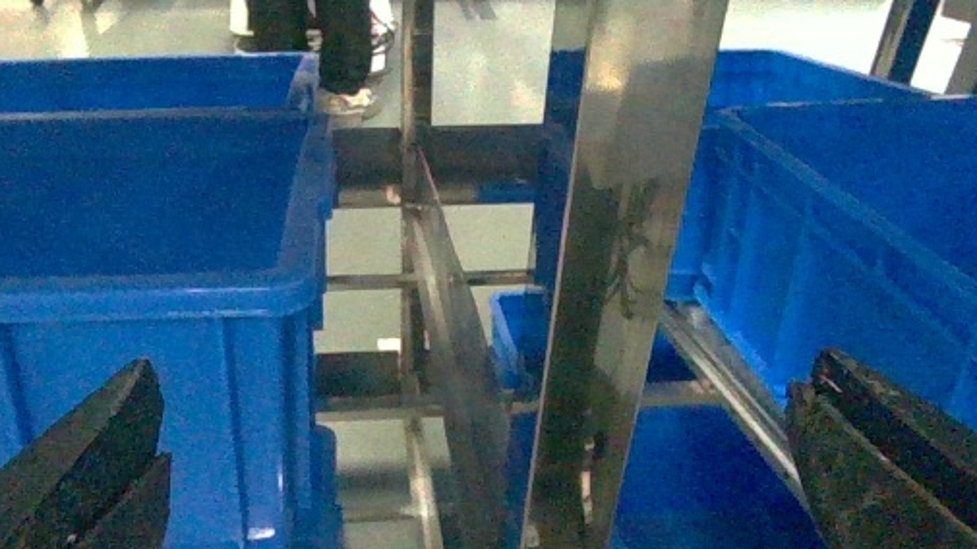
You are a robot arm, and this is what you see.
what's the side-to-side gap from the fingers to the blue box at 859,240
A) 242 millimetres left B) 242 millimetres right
B
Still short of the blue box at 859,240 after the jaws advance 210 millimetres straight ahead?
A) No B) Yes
B
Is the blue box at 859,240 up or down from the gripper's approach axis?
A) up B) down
B
